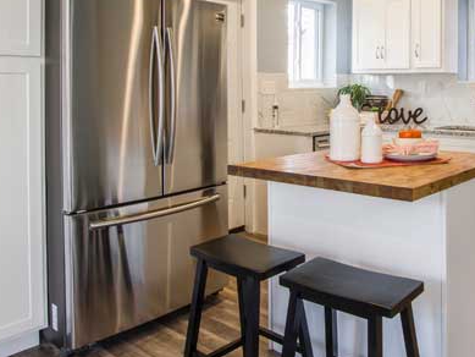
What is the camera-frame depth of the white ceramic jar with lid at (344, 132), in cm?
232.8
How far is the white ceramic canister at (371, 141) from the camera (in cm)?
226.6
